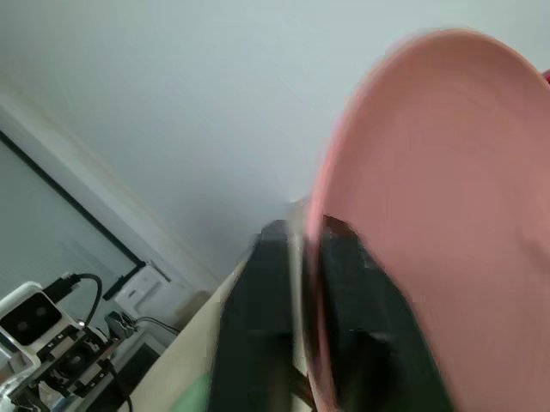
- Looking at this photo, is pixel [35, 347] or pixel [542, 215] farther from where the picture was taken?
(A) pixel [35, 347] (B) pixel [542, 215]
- (A) pixel [35, 347]
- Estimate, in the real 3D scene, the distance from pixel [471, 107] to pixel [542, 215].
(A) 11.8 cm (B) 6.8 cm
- (B) 6.8 cm
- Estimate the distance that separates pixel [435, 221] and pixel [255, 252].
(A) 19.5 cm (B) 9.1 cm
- (B) 9.1 cm
